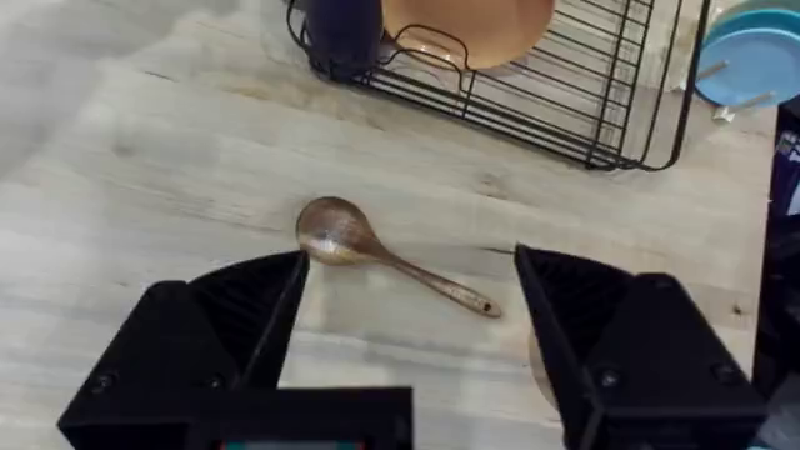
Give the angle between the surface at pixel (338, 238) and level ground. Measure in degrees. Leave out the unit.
2
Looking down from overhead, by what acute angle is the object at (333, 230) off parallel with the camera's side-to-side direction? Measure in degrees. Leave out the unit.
27
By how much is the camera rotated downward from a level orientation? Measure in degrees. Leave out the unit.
79
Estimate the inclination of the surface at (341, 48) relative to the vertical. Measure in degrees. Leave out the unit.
4
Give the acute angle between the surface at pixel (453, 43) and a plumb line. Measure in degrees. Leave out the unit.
33
